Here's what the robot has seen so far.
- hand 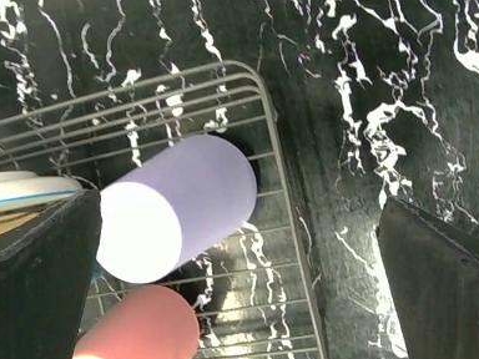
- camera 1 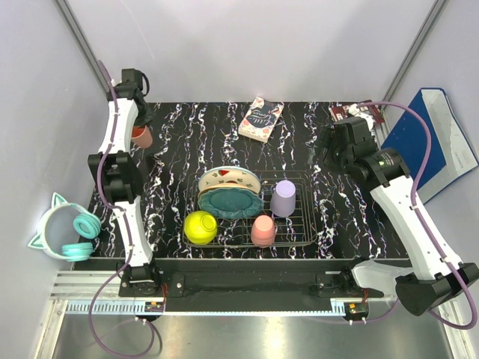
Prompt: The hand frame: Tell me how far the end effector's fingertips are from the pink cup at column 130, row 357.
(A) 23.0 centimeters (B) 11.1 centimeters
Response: A

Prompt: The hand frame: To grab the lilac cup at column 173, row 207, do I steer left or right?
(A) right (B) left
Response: B

